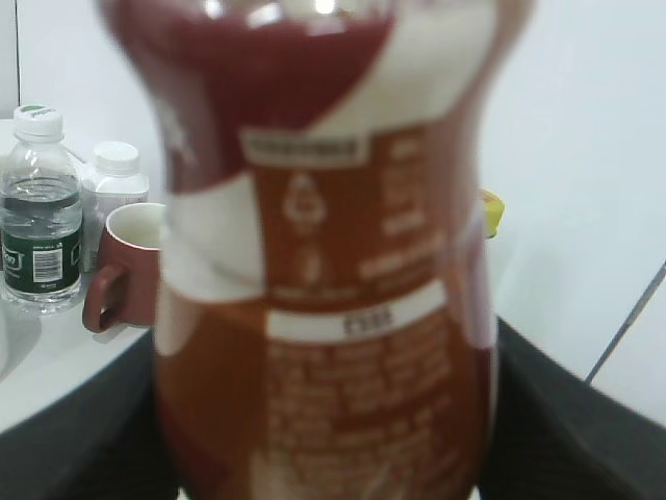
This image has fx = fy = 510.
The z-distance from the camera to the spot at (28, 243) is 0.486 m.
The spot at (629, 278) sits 0.484 m from the camera.
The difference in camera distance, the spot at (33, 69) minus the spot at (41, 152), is 0.255 m.
